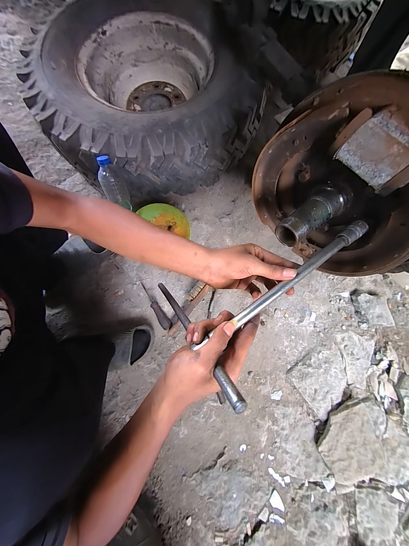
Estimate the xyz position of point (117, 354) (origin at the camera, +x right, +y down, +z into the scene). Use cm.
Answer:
(-24.1, 22.6, 50.1)

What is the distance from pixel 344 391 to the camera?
1.910ft

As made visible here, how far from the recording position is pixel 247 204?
715 mm

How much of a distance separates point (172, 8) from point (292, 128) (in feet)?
2.863

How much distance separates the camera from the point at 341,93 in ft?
0.694

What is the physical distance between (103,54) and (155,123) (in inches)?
17.57

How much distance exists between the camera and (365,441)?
1.714 feet

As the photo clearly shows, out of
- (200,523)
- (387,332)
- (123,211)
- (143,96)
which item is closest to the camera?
(123,211)

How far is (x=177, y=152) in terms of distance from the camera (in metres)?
0.527

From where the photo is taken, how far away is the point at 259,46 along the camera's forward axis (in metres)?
0.433

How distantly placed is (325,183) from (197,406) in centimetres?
63.4

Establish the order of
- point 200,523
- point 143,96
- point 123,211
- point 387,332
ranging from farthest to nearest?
point 143,96, point 387,332, point 200,523, point 123,211

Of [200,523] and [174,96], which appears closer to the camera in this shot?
[200,523]

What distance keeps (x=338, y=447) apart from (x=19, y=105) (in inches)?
64.18

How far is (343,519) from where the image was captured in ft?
1.676

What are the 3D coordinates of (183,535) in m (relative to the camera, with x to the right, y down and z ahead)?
(-0.054, 0.671, 0.461)

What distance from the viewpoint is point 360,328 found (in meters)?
0.615

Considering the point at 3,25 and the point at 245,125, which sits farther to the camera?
the point at 3,25

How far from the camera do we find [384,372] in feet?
2.007

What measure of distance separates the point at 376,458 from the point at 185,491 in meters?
0.544

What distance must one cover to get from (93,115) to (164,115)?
0.193 metres

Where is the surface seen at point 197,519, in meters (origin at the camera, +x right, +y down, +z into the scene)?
(-0.018, 0.648, 0.475)
